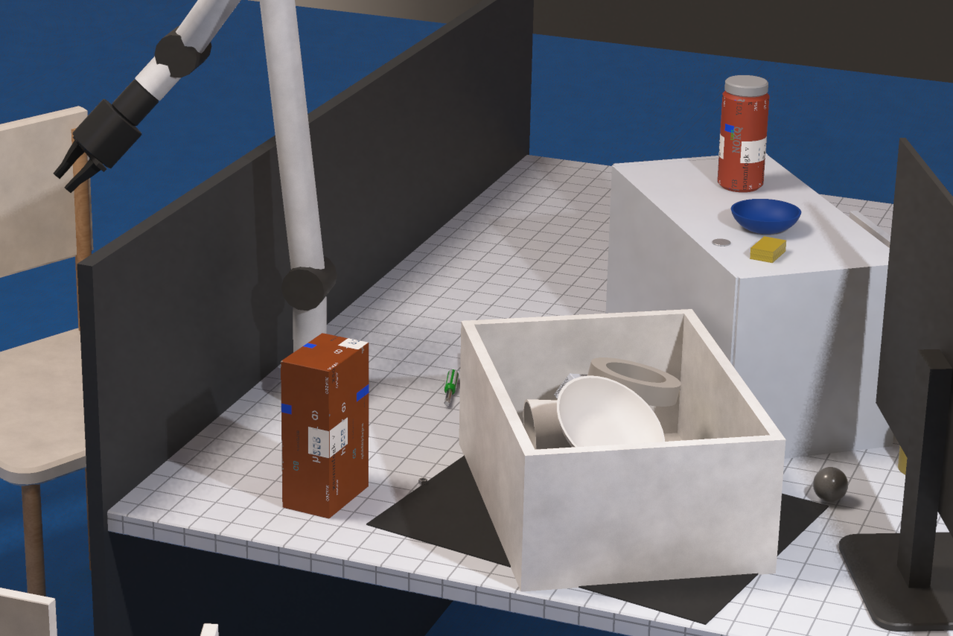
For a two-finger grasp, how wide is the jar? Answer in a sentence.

The jar is approximately 0.06 m in width.

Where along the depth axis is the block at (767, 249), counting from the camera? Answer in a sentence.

The camera sees the block at (767, 249) at a depth of 2.98 m.

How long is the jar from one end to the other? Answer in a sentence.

Measured end to end, the jar is approximately 0.16 m.

